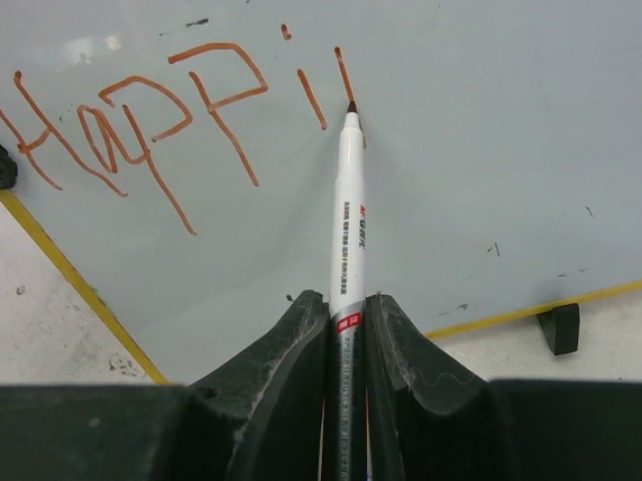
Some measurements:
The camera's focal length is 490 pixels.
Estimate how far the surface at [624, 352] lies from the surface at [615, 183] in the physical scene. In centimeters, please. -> Just about 11.3cm.
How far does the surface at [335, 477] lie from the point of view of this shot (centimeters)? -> 10.2cm or so.
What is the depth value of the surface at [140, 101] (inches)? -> 6.5in, roughly.
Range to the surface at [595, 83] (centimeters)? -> Its depth is about 16.8cm.
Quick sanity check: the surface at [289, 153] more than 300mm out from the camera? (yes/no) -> no
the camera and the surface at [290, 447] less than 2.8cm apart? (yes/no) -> no
